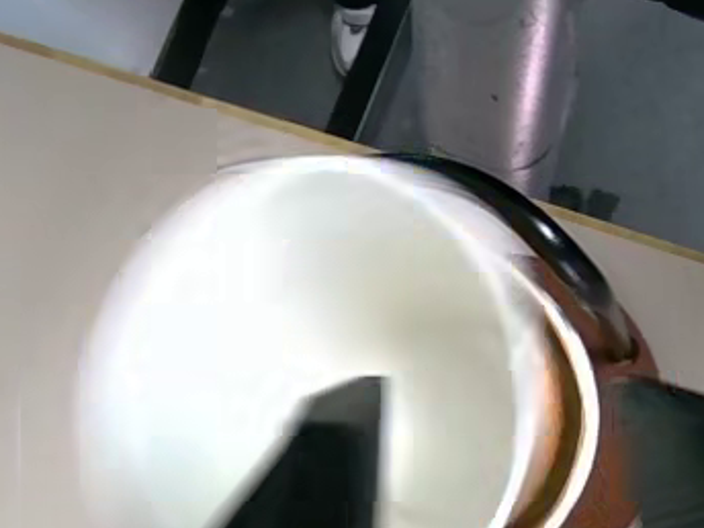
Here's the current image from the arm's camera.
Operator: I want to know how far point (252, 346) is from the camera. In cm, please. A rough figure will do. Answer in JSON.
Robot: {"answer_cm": 17}
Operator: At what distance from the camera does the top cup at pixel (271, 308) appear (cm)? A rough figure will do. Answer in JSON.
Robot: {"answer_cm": 17}
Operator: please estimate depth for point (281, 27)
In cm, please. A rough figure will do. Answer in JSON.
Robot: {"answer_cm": 106}
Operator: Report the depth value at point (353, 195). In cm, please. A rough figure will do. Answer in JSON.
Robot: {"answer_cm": 14}
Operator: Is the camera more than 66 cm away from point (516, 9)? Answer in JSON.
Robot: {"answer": false}
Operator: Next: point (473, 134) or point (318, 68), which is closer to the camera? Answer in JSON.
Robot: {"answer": "point (473, 134)"}
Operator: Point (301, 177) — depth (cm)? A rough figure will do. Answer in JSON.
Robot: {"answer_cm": 14}
